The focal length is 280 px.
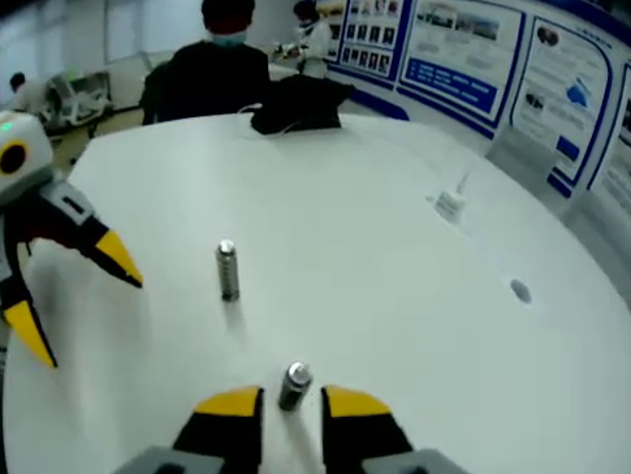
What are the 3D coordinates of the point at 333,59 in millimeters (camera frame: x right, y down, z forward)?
(294, -2434, 3176)

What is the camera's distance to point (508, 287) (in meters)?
0.300

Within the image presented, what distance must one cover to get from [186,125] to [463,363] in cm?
67.0

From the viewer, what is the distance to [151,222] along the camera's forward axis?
10.89 inches

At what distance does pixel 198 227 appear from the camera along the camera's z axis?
0.282 m

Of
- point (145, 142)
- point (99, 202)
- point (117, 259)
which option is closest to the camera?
point (117, 259)

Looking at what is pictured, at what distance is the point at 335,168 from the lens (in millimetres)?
453

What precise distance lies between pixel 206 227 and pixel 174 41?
4.381 meters

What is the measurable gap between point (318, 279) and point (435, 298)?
0.411 ft

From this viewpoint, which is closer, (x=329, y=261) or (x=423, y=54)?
(x=329, y=261)

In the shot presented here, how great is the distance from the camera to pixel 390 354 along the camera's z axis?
0.668 ft

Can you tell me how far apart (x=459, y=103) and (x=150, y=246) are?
2429 mm

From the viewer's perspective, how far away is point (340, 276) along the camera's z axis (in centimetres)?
26.2

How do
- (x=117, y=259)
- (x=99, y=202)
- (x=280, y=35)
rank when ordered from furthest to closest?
(x=280, y=35) → (x=99, y=202) → (x=117, y=259)

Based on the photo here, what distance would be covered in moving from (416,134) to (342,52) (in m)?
3.013

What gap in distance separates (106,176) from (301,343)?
1.330 ft

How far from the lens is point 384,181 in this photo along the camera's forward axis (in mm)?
450

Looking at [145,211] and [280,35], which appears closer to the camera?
[145,211]

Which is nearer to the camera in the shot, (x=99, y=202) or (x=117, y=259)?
(x=117, y=259)

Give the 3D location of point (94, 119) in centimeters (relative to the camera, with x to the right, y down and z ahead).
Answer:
(-205.7, -119.6, 179.6)

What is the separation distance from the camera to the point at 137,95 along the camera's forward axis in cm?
314.2

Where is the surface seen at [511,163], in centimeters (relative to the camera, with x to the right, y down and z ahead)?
(129.8, -50.8, 142.0)

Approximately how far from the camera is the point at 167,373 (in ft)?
0.514
